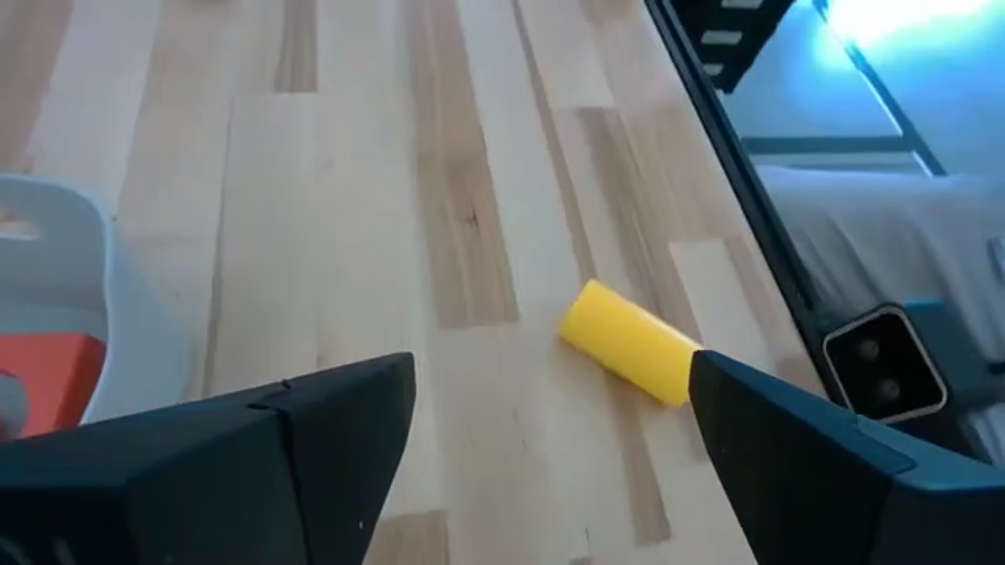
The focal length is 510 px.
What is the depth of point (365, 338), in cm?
22.2
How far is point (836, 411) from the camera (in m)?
0.076
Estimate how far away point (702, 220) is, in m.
0.283
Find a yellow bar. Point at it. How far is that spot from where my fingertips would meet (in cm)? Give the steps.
Where the fingertips would meet: pixel (554, 376), depth ≈ 11.0 cm
Yellow bar: pixel (608, 328), depth ≈ 21.2 cm
Ahead = object depth - fingertip depth = 21.2 - 11.0 = 10.2 cm
Right of the fingertips ≈ 3.2 cm
Down from the fingertips ≈ -0.2 cm
Straight-line distance = √(ahead² + right² + down²) = √(10.2² + 3.2² + (-0.2)²) = 10.7 cm
